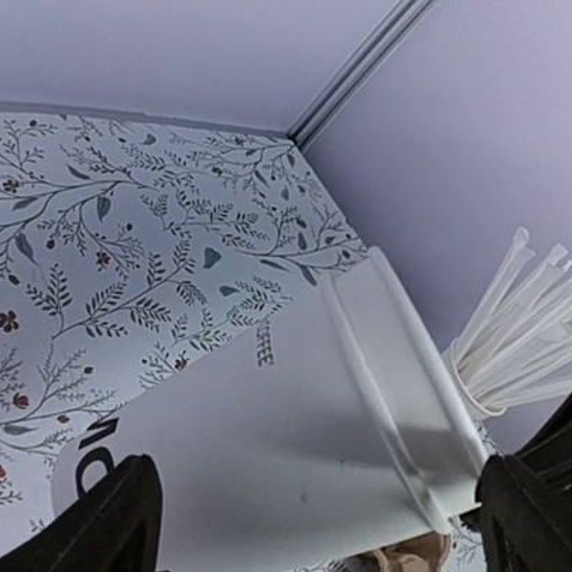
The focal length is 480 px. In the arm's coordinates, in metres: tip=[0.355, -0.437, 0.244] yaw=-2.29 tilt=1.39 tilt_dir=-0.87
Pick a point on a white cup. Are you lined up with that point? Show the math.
White cup: at (318, 441)
Where the gripper would land if lowered straight down: (265, 507)
Offset right in the picture ≈ 0.001 m
Offset up in the picture ≈ 0.011 m
Picture right, in the arm's axes = (cos(yaw), sin(yaw)) = (cos(-2.29), sin(-2.29)) = (-0.659, -0.752)
Picture up, in the arm's axes = (-sin(yaw), cos(yaw)) = (0.752, -0.659)
Move = offset right * picture right + offset up * picture up = 0.001 * (-0.659, -0.752) + 0.011 * (0.752, -0.659) = (0.008, -0.008) m
Goal = tip + move = (0.355, -0.437) + (0.008, -0.008) = (0.363, -0.445) m
Distance to move = sqrt(0.008^2 + (-0.008)^2) = 0.011 m
Lined up (within 0.02 m)? 0.011 < 0.02, so yes
